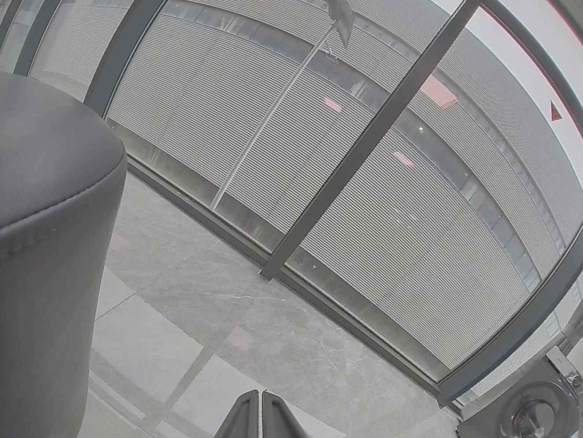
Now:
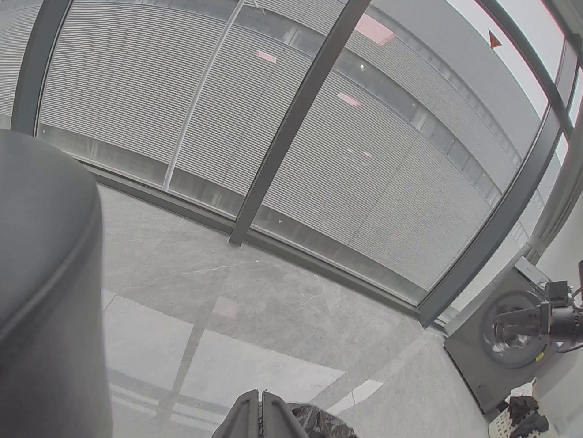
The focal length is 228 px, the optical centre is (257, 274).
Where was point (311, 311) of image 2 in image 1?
[326, 365]
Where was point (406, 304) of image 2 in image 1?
[427, 378]
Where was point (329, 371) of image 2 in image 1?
[331, 432]
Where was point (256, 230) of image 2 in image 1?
[289, 269]
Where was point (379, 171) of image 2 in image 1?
[422, 235]
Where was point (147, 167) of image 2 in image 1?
[199, 185]
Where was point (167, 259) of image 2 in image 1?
[194, 276]
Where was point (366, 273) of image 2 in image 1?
[390, 338]
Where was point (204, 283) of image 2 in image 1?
[224, 310]
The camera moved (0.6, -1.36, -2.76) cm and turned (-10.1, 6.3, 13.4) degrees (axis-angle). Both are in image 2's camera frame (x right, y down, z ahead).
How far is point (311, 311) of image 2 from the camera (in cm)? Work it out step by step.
Match in image 1: (326, 365)
Lens distortion: too large to triangulate
Estimated depth ≈ 97.0 cm
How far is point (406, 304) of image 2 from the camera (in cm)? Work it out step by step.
Match in image 1: (427, 378)
Lens distortion: too large to triangulate
Estimated depth ≈ 148.0 cm
